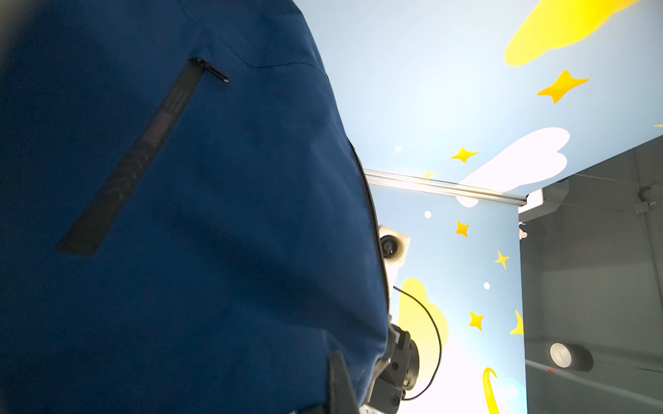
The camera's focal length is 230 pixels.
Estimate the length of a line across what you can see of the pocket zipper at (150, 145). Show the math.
Physical size ≈ 11.5 cm
Edges: (67, 252), (212, 66)
Apparent size = √((212 - 67)² + (252 - 66)²) = 236 px
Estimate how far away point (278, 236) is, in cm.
11.1
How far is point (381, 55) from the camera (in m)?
0.439
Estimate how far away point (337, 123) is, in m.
0.175
